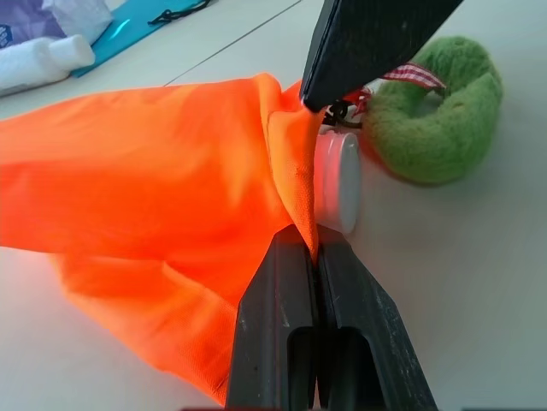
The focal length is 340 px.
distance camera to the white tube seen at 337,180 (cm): 10.4
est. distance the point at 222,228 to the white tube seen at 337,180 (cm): 4.4
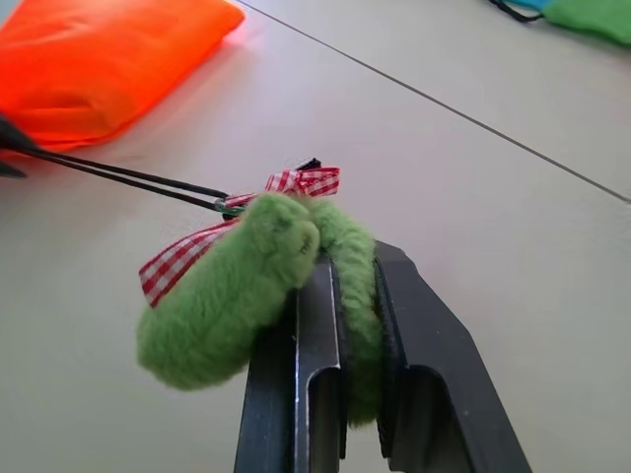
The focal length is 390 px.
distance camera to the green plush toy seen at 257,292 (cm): 6.3
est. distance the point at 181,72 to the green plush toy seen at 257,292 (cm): 24.5
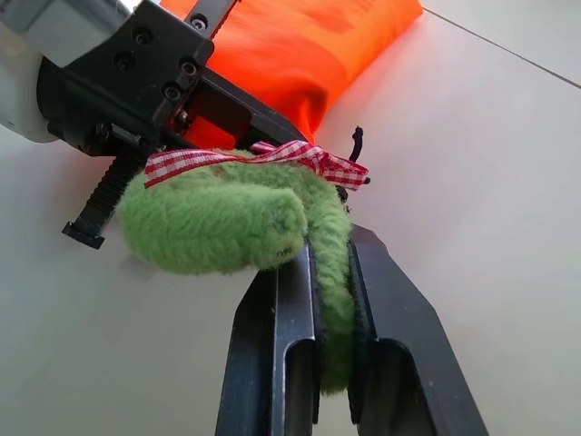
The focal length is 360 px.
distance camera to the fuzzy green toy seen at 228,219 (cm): 6.4
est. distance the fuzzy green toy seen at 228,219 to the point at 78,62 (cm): 7.0
